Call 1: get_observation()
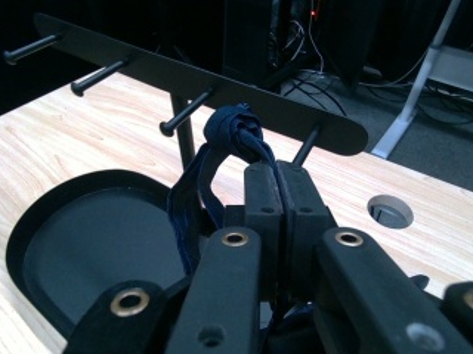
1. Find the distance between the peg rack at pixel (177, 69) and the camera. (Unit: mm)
Approx. 190 mm
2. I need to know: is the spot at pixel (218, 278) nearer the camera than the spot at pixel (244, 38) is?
Yes
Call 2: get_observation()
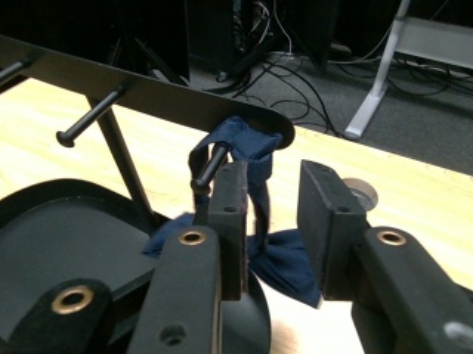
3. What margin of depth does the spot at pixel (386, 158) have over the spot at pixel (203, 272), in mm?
Approx. 319 mm
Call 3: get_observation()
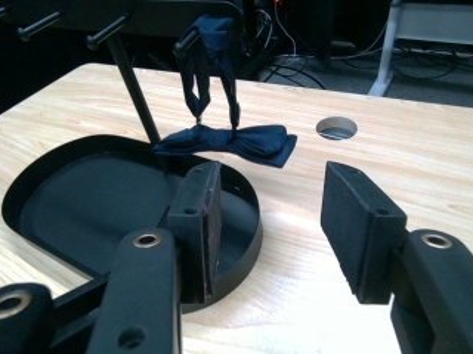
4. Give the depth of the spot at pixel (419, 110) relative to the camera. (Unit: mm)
Approx. 395 mm
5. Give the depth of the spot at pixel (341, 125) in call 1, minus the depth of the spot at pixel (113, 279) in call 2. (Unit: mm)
-129 mm
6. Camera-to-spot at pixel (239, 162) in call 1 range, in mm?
Approx. 415 mm
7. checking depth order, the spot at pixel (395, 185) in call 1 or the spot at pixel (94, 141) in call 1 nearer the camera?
The spot at pixel (395, 185) in call 1
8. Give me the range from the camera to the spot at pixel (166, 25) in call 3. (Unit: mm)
Approx. 226 mm
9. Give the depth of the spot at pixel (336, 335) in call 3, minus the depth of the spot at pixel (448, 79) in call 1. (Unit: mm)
-1105 mm
